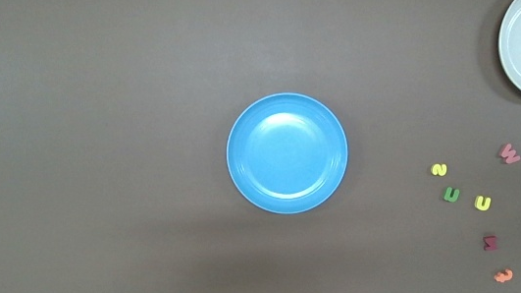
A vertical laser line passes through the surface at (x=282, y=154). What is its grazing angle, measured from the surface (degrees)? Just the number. 89
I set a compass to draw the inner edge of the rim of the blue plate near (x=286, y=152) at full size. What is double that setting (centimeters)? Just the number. 18.5
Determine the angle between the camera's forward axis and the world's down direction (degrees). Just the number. 3
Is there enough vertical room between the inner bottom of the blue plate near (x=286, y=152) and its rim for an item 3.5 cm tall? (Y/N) N
